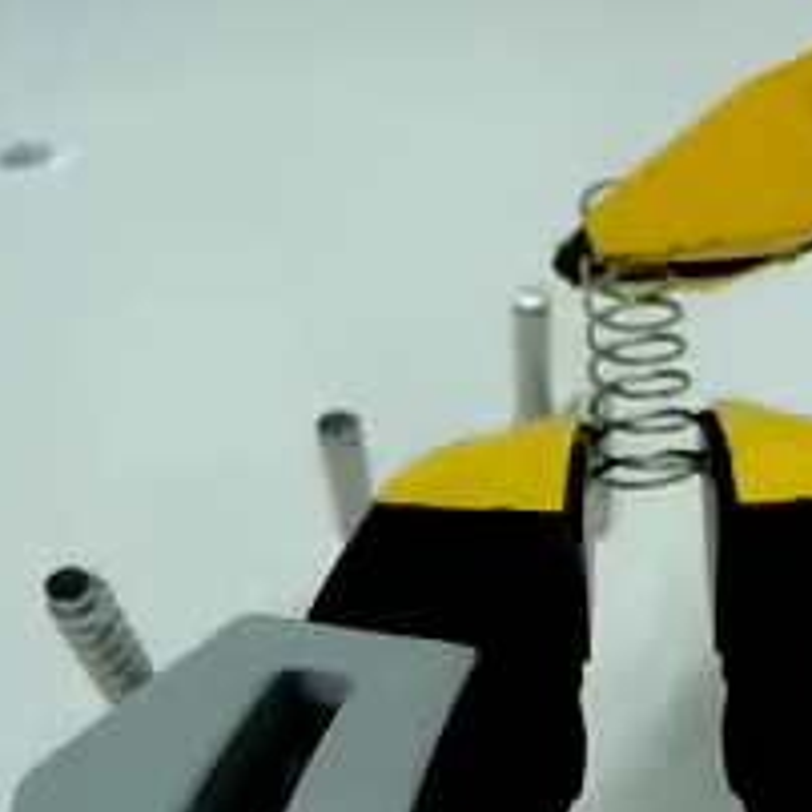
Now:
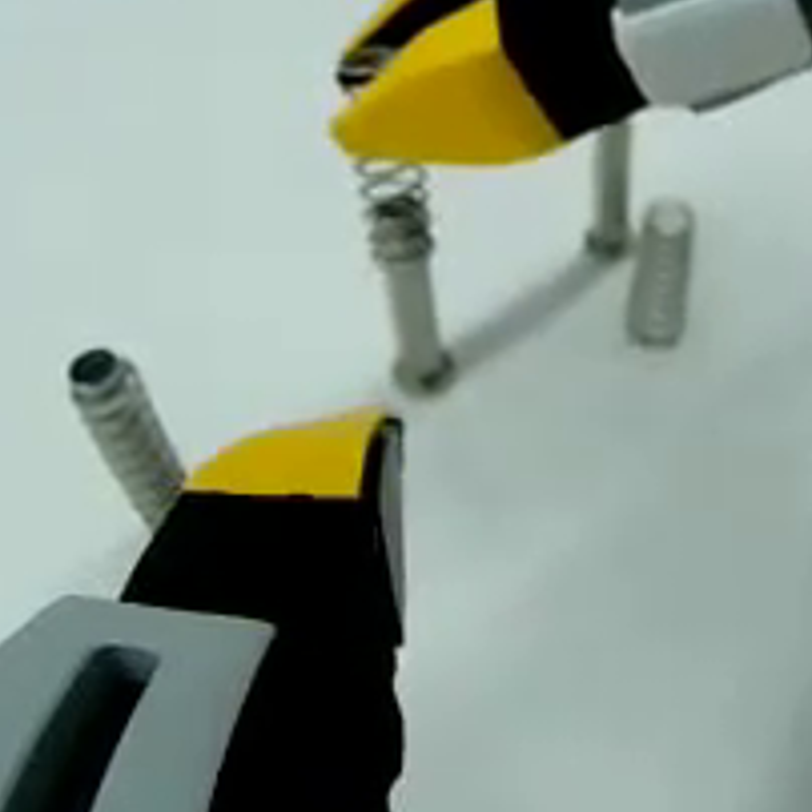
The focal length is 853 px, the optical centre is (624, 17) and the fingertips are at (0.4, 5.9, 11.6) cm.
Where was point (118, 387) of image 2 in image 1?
[93, 603]
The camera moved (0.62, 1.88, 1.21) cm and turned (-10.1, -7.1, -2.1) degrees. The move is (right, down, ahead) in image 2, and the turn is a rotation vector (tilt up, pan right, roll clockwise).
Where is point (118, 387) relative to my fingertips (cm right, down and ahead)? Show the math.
Same point in image 1: (93, 603)
Lens distortion: too large to triangulate
Depth by eye ≈ 13.3 cm
Right of the camera ≈ -9.8 cm
Down from the camera ≈ 7.2 cm
From the fingertips = (right, down, depth) - fingertips = (-9.8, 7.2, 13.3) - (0.4, 5.9, 11.6) = (-10.2, 1.3, 1.7) cm
Between the fingers? no
